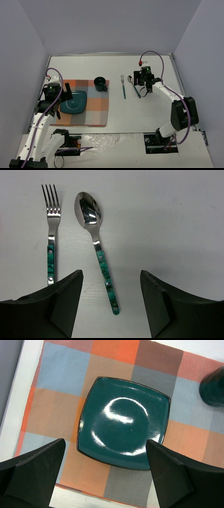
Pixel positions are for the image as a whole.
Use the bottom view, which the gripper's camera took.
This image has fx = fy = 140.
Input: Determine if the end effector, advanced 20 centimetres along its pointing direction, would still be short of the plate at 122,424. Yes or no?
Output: no
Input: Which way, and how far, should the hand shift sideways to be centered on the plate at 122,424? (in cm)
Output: 3.1 centimetres to the right.
